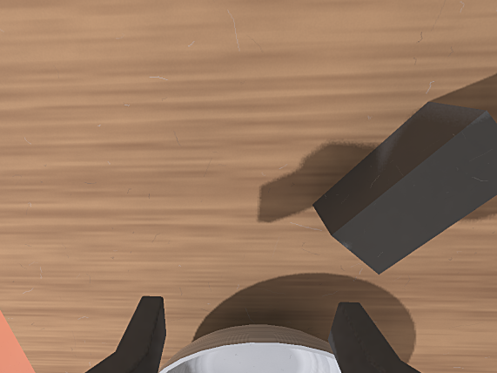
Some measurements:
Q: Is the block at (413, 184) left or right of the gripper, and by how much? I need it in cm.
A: Close to 6.5 centimetres to the right.
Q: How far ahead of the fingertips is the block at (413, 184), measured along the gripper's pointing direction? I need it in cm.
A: Looks like 2.3 centimetres.
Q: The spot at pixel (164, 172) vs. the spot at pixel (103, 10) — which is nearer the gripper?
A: It's the spot at pixel (164, 172).
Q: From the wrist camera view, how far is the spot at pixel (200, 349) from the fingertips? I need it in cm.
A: I estimate 5.6 centimetres.
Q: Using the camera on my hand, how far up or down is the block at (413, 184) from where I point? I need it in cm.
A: Moving 4.9 centimetres up aligns it.
